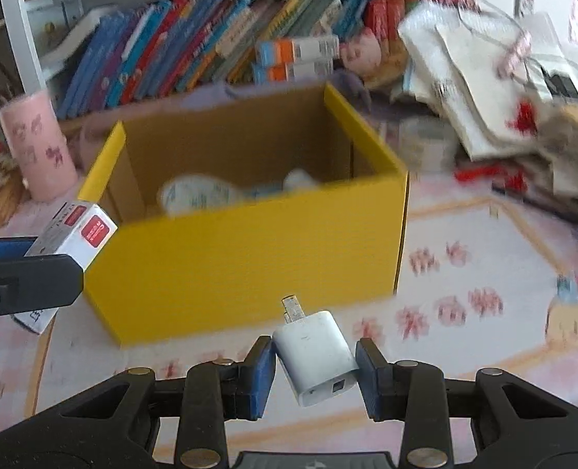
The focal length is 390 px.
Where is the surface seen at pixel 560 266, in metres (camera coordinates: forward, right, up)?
(0.316, 0.270, -0.028)

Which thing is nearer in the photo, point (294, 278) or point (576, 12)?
point (294, 278)

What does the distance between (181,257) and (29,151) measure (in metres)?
0.396

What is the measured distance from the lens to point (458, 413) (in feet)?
0.262

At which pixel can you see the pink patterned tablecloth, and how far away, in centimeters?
[471,272], 32.4 centimeters

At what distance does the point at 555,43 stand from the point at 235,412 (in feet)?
2.490

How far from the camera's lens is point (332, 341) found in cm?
12.5

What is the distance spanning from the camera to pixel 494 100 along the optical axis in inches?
17.91

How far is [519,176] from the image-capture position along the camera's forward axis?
1.401 ft

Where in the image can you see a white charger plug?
[316, 358]

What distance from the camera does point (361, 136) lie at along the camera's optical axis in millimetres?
311

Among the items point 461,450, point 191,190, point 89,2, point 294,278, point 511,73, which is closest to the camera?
point 461,450

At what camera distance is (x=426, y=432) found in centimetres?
6.2

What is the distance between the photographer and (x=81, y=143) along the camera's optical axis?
56.3cm

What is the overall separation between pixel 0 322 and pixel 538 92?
73.3cm

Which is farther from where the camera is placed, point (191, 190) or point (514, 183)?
point (514, 183)

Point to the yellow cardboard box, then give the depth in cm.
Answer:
(243, 246), 24.9 cm

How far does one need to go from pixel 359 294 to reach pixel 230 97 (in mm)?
429

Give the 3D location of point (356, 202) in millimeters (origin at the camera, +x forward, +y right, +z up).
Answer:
(245, 43, 21)

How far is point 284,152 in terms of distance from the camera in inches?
17.36
